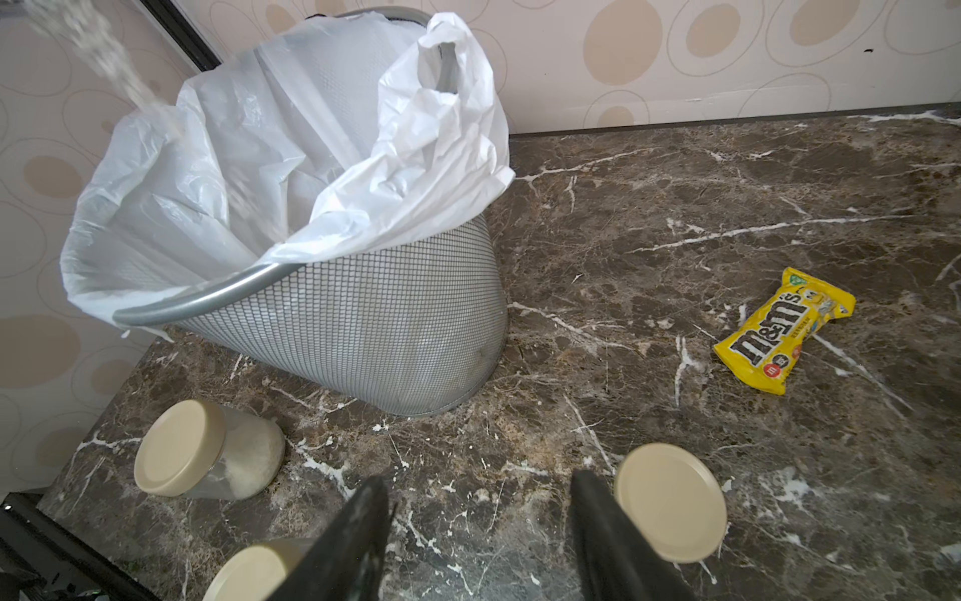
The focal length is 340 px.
Input: If the jar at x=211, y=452 were moved to the opposite side of the gripper, would it then be to the right of the gripper from the camera's view?
Output: Yes.
Input: If the robot must leave behind whichever item appears nearer the bottom of the photo, which of the beige lid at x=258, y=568 or the jar does it take?
Output: The jar.
Input: Coming at the beige lid from the side opposite the gripper: is that from the right or left in the image?
Output: Left.
Input: Which thirds line could the beige lid reach without crossing the centre of the frame: left or right?
Output: Left.
